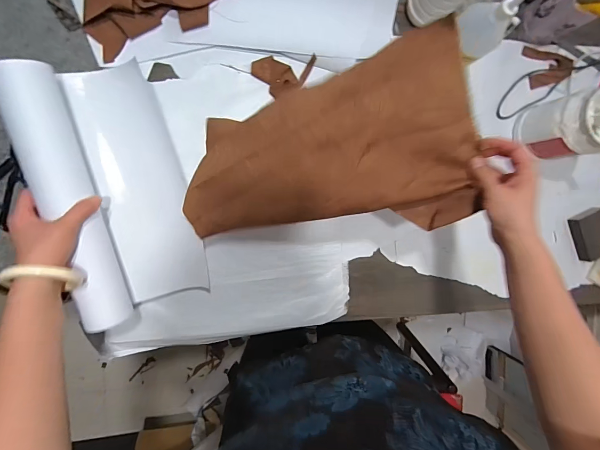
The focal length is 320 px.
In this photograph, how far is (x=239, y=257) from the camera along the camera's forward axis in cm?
63.7

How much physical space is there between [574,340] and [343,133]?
1.174 feet

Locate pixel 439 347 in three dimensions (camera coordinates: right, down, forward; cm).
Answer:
(70.1, 61.3, 157.8)

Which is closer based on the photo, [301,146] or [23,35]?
[301,146]

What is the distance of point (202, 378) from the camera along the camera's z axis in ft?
4.577

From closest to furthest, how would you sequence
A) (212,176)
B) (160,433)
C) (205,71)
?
1. (212,176)
2. (205,71)
3. (160,433)

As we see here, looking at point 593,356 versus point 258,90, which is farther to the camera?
point 258,90

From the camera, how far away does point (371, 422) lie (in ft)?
0.862

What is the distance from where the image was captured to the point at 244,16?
55.7cm

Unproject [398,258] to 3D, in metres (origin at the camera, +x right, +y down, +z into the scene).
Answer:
(0.202, 0.069, 0.640)

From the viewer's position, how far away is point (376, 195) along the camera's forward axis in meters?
0.438

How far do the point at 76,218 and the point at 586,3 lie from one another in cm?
92.2

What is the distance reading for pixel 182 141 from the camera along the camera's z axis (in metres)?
0.575

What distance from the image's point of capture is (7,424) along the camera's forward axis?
0.319 meters

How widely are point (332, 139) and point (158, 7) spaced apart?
1.312 feet

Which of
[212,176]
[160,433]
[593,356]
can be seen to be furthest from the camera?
[160,433]

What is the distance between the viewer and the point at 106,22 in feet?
1.725

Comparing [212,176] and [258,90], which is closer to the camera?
[212,176]

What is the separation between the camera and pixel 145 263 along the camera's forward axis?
22.35 inches

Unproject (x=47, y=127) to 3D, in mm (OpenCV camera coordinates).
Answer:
(-336, -130, 427)

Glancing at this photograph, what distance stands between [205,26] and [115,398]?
1.454 metres

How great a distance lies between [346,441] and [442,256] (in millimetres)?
494

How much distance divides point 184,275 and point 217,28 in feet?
1.496
